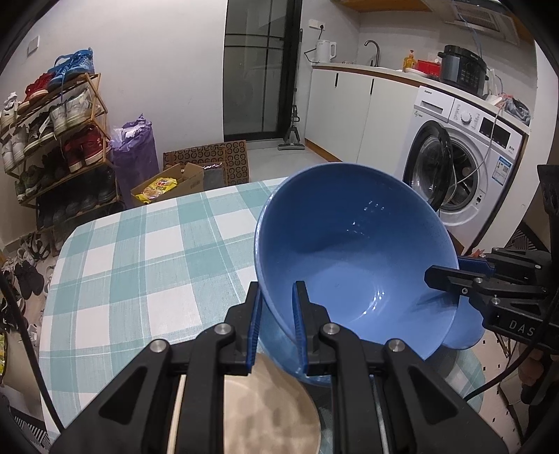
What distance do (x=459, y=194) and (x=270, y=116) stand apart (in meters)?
1.688

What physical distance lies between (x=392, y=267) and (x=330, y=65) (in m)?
1.866

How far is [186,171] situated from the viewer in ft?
3.228

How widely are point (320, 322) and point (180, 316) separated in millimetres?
246

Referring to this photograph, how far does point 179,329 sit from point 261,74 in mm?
1951

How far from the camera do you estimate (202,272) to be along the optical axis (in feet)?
1.054

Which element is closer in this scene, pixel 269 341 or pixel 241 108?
pixel 269 341

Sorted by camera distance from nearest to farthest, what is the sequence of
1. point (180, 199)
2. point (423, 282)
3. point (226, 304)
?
1. point (423, 282)
2. point (226, 304)
3. point (180, 199)

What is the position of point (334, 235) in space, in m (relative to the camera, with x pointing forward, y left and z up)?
(0.208, -0.056, -0.004)

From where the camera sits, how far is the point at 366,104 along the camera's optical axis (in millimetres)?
1206

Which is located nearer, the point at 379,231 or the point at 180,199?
the point at 379,231

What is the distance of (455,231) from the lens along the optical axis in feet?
2.600

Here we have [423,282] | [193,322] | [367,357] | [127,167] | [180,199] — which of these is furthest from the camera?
[127,167]

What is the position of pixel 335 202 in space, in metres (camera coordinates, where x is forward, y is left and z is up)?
(0.193, -0.053, 0.027)

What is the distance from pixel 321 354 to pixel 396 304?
0.144 m

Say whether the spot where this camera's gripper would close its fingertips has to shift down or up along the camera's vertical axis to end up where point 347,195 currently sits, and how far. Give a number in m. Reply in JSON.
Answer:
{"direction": "up", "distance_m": 0.069}

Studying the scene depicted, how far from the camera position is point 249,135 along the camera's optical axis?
1.855 m

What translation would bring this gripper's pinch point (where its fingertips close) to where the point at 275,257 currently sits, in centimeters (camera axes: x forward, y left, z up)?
(2.9, 0.1, 1.5)

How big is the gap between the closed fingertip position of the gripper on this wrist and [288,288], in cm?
3.9

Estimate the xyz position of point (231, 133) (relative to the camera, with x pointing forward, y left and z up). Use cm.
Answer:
(177.8, 42.6, 88.9)

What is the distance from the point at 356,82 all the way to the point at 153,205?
60.33 inches

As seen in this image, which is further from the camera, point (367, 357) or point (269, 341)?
point (269, 341)

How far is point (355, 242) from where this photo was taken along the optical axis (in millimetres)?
211

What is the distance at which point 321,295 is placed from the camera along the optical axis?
19.3 centimetres

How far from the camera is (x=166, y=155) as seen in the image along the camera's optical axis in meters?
1.008

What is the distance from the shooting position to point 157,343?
6.3cm

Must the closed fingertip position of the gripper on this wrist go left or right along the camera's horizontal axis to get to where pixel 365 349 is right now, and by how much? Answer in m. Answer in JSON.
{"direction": "right", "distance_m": 0.034}
